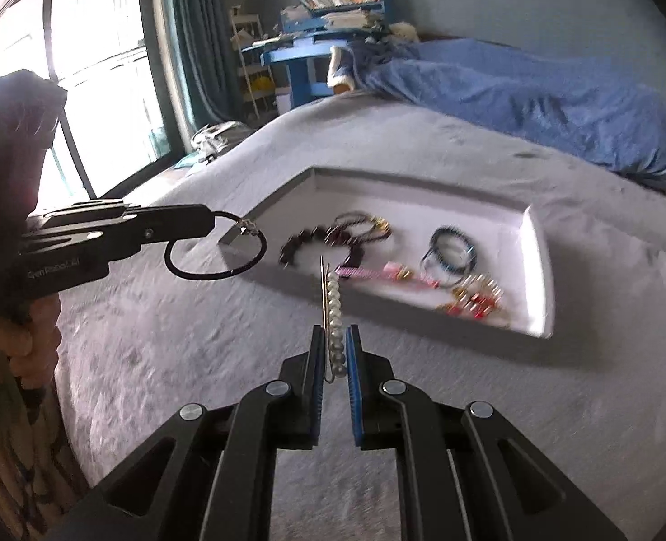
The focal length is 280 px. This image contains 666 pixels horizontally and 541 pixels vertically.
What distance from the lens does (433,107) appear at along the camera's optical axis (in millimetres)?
789

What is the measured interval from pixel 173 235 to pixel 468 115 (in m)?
0.935

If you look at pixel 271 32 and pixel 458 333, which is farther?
pixel 271 32

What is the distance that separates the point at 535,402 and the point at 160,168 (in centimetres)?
229.3

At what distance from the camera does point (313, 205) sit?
347mm

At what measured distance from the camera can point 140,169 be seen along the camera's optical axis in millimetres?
1601

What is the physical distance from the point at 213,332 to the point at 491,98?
3.178 ft

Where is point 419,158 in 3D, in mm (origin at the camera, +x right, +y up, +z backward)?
(154, 200, -453)

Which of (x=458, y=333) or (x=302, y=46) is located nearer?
(x=458, y=333)

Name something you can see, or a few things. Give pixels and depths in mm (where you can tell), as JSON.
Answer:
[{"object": "shallow grey box", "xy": [541, 261], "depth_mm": 197}, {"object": "window", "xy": [87, 85]}, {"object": "pearl hair clip", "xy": [333, 306], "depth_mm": 137}, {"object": "dark bead bracelet", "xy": [297, 242]}, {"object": "black cord bracelet", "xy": [213, 261]}]

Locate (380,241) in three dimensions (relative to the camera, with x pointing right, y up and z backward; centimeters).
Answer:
(4.8, 3.0, -28.0)

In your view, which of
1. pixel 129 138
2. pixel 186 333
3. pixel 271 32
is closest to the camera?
pixel 186 333

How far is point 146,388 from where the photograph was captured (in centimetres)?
17.4

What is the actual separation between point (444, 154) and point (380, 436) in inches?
20.29

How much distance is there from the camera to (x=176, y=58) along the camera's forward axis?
1.239 m

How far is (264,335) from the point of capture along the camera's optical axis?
211 millimetres

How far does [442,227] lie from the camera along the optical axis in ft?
0.920

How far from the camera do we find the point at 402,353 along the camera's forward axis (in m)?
0.188
